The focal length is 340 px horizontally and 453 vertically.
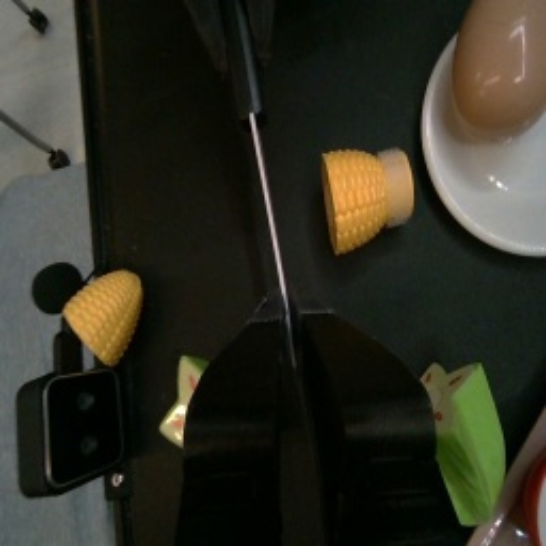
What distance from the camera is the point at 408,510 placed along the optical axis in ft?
0.214

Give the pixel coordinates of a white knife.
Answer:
(267, 214)

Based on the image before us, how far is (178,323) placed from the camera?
0.655 feet

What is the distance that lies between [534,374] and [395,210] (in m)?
0.086

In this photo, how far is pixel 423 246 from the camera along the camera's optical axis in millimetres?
175

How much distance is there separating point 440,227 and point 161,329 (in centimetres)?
16.4

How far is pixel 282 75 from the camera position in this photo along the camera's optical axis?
21.0cm

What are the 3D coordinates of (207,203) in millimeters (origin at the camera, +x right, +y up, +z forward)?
(-40, 32, 205)

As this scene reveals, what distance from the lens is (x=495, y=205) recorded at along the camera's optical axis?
0.168m

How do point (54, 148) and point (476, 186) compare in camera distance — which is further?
point (54, 148)

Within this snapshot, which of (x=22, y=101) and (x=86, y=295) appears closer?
(x=86, y=295)

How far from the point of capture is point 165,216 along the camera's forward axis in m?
0.212

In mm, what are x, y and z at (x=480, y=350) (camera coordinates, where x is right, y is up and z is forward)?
(101, -28, 161)

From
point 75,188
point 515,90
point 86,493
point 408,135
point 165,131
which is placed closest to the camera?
point 515,90

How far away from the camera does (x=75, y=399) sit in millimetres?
172

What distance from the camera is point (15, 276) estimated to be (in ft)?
1.346

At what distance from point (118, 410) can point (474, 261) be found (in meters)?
0.202

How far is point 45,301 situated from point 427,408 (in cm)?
19.4
